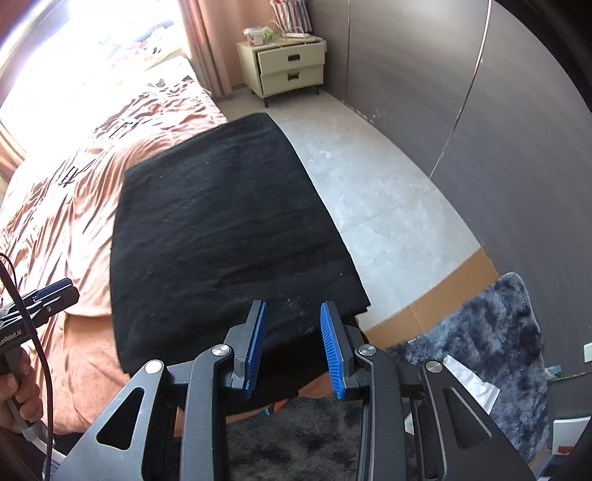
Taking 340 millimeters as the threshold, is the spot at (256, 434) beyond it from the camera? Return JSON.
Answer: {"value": true}
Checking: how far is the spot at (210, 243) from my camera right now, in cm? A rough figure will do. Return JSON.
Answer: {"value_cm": 24}
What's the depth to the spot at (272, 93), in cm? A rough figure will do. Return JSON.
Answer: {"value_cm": 115}
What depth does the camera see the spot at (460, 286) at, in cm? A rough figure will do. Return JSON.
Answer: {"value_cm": 66}
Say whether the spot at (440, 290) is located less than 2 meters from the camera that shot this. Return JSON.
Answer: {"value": true}
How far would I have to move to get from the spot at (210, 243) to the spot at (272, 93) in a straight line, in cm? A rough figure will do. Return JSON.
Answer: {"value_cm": 130}
